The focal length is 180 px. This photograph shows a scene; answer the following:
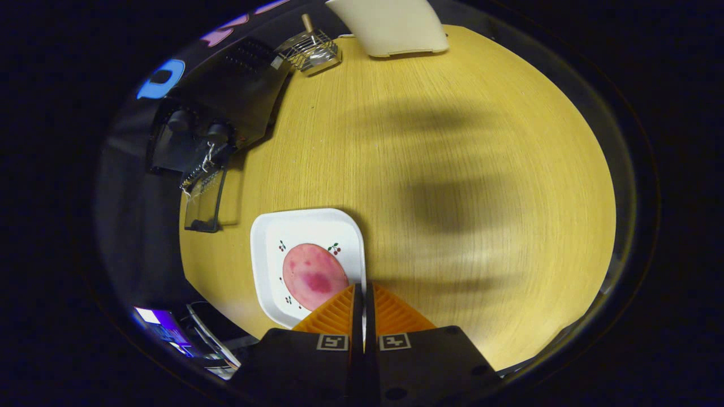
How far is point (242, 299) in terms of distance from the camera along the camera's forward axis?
0.782 feet

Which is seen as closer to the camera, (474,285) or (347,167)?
(474,285)

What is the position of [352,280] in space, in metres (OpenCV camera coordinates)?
(-0.013, 0.078, 0.155)

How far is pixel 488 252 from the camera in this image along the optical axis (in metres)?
0.12

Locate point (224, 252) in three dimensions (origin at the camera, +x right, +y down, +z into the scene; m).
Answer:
(-0.291, 0.108, 0.274)

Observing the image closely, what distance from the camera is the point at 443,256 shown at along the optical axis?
130 millimetres

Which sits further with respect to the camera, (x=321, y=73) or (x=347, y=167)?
(x=321, y=73)

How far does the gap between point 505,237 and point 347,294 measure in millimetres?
136

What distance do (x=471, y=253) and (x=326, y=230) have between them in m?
0.13

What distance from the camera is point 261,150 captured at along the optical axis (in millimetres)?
261

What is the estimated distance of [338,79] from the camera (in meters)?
0.22

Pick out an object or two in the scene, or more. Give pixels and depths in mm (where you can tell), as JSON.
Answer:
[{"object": "black toaster oven", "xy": [226, 96]}, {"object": "white square plate", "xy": [305, 226], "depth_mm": 181}, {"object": "pink round slice", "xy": [314, 276], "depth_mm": 168}, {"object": "wooden table", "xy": [452, 169], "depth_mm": 139}, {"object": "wooden handle", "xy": [307, 24]}, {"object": "cream-coloured panel", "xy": [390, 25]}]

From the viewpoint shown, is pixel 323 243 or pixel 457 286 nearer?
pixel 457 286

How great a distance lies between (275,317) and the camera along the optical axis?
16.9cm

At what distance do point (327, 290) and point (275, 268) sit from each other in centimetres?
8.8

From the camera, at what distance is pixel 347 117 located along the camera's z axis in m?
0.19

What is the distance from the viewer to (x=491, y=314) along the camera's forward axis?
10.0 centimetres

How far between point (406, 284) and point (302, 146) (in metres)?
0.22
